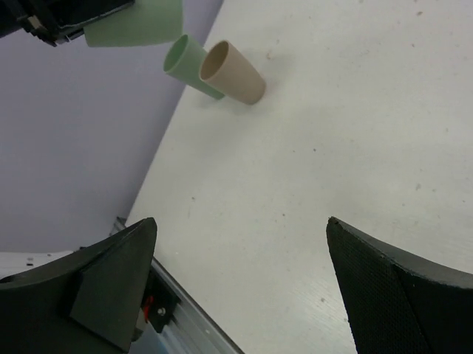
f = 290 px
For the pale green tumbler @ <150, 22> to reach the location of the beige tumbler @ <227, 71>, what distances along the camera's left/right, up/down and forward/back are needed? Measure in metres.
right: 0.079, down: 0.001, forward: 0.148
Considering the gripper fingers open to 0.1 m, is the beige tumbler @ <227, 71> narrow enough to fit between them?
Yes.
